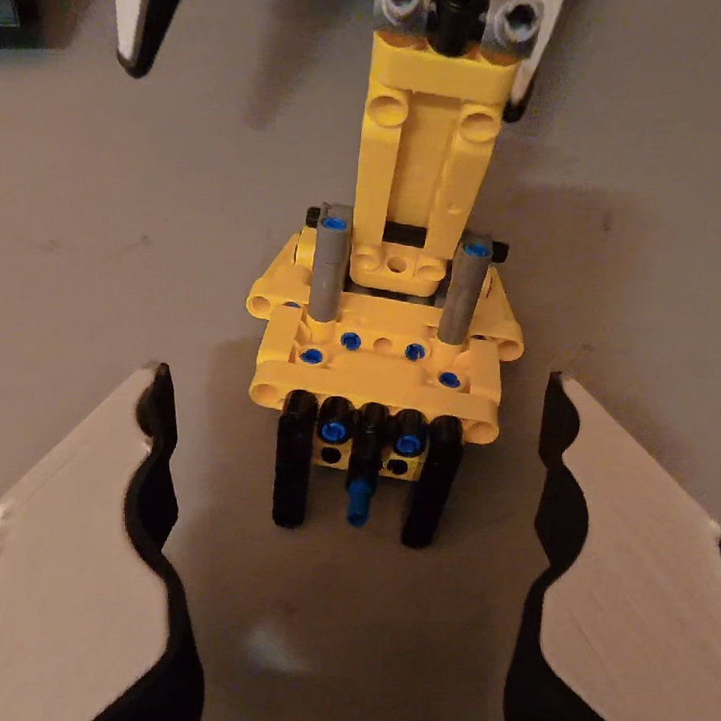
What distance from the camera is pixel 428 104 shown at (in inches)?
4.70

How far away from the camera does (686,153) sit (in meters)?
0.235

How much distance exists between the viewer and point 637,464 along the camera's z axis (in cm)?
10.1

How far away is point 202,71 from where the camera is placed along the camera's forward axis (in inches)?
9.16

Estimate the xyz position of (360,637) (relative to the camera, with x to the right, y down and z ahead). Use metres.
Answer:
(0.000, 0.068, 0.147)

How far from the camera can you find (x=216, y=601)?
0.149m

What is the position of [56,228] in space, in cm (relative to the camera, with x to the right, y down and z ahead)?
(-9.0, -3.7, 19.6)

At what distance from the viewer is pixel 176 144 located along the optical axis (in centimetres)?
21.6

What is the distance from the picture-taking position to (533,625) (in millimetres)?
72

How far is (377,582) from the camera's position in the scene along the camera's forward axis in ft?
0.506

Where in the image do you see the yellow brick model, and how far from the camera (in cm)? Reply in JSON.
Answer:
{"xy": [386, 336], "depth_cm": 15.0}
